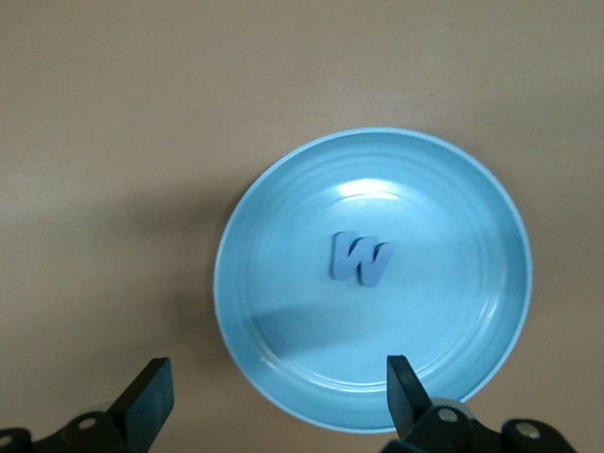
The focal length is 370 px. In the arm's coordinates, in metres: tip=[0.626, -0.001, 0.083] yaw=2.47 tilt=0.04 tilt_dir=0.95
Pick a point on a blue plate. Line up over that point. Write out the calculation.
Blue plate: at (376, 244)
Going straight down, the gripper lands at: (286, 299)
Offset right in the picture: about 0.060 m
Offset up in the picture: about 0.036 m
Picture right, in the arm's axes = (cos(yaw), sin(yaw)) = (cos(2.47), sin(2.47)) = (-0.783, 0.622)
Picture up, in the arm's axes = (-sin(yaw), cos(yaw)) = (-0.622, -0.783)
Move = offset right * picture right + offset up * picture up = 0.060 * (-0.783, 0.622) + 0.036 * (-0.622, -0.783) = (-0.069, 0.009) m
Goal = tip + move = (0.626, -0.001) + (-0.069, 0.009) = (0.557, 0.008) m
Length of the move = sqrt((-0.069)^2 + 0.009^2) = 0.070 m
Lined up before the move (within 0.02 m)? 0.070 >= 0.02, so no
